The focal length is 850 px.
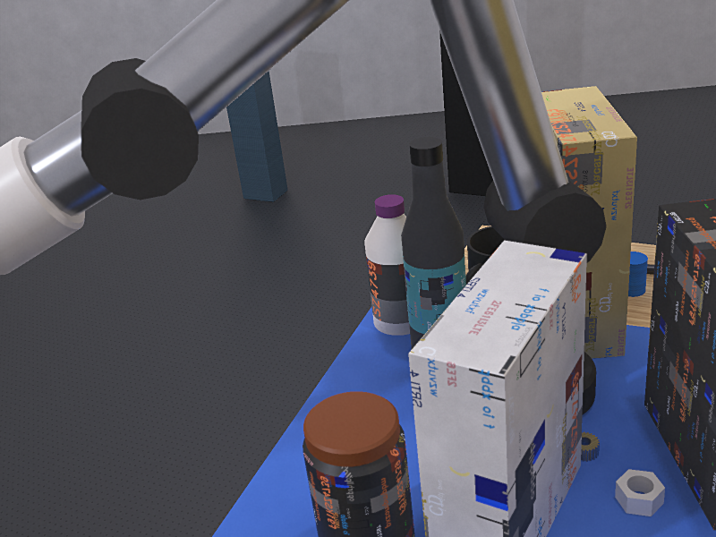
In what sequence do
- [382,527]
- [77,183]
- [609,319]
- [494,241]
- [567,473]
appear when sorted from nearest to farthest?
[77,183], [382,527], [567,473], [609,319], [494,241]

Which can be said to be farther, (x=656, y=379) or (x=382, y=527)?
(x=656, y=379)

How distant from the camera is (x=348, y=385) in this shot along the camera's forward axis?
2.806 feet

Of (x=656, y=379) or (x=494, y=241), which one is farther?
(x=494, y=241)

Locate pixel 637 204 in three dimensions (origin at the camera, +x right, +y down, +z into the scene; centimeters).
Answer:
(91.2, -20.9, 278.0)

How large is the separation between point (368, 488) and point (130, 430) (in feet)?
5.134

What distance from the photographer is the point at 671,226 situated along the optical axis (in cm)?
66.0

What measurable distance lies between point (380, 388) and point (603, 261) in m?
0.247

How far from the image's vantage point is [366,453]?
574 mm

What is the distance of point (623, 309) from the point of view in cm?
82.2

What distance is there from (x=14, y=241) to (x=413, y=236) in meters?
0.369

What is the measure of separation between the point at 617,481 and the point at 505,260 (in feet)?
0.684

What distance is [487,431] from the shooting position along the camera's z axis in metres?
0.534

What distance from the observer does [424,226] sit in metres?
0.795

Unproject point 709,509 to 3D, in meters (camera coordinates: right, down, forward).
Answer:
(0.268, 0.184, 0.651)

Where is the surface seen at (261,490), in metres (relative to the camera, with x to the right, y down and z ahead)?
(-0.083, 0.192, 0.738)

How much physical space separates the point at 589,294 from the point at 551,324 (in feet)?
0.843

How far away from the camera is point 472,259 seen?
91.1 centimetres

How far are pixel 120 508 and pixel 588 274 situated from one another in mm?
1329

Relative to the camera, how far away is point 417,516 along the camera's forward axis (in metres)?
0.692

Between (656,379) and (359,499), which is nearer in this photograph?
(359,499)

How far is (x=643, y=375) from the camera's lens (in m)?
0.819

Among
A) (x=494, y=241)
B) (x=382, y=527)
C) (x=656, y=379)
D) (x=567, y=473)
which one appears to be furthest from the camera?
(x=494, y=241)
